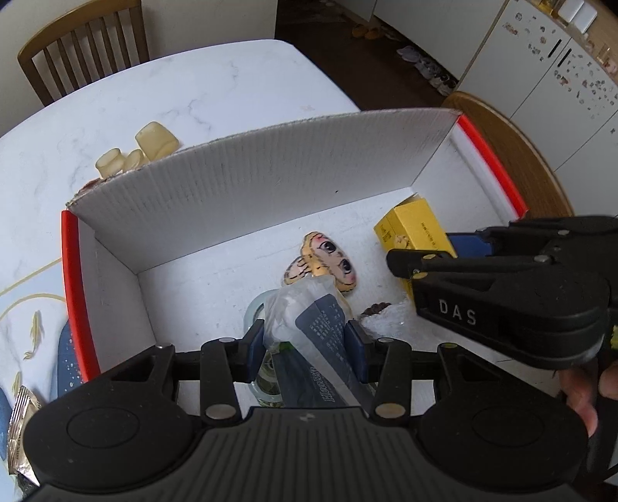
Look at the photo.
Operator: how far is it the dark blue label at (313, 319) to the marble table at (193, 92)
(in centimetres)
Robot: 32.5 cm.
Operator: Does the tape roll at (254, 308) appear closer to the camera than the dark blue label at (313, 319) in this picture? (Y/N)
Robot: N.
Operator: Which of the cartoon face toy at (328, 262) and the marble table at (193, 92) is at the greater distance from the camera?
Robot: The marble table.
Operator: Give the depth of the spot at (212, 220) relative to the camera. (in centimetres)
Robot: 19.9 cm.
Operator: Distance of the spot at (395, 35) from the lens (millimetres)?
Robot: 1776 mm.
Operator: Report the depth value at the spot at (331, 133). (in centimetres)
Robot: 16.8 cm.
